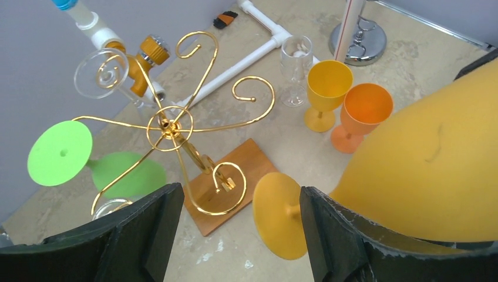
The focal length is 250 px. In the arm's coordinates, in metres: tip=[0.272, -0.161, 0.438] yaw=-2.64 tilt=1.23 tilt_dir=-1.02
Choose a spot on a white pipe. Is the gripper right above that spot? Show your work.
White pipe: pixel (350, 26)
Going straight down, the gripper lands at: (273, 228)
Offset right in the image ≈ 0.159 m
Offset up in the image ≈ 0.343 m
Image right, in the arm's axes = (cos(yaw), sin(yaw)) = (cos(-2.64), sin(-2.64)) = (-0.877, -0.481)
Image up, in the arm's axes = (-sin(yaw), cos(yaw)) = (0.481, -0.877)
Move = offset right × image right + offset up × image up = 0.159 × (-0.877, -0.481) + 0.343 × (0.481, -0.877) = (0.026, -0.377) m
Target = tip + move = (0.272, -0.161) + (0.026, -0.377) = (0.298, -0.538) m
Distance to move = √(0.026² + (-0.377)²) = 0.378 m
Lined up (within 0.02 m)? 0.378 ≥ 0.02, so no
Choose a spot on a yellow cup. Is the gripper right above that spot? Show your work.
Yellow cup: pixel (330, 74)
Going straight down, the gripper lands at: (273, 228)
Offset right in the image ≈ 0.126 m
Offset up in the image ≈ 0.278 m
Image right, in the arm's axes = (cos(yaw), sin(yaw)) = (cos(-2.64), sin(-2.64)) = (-0.877, -0.481)
Image up, in the arm's axes = (-sin(yaw), cos(yaw)) = (0.481, -0.877)
Move = offset right × image right + offset up × image up = 0.126 × (-0.877, -0.481) + 0.278 × (0.481, -0.877) = (0.023, -0.304) m
Target = tip + move = (0.272, -0.161) + (0.023, -0.304) = (0.295, -0.465) m
Distance to move = √(0.023² + (-0.304)²) = 0.305 m
Lined up (within 0.02 m)? 0.305 ≥ 0.02, so no
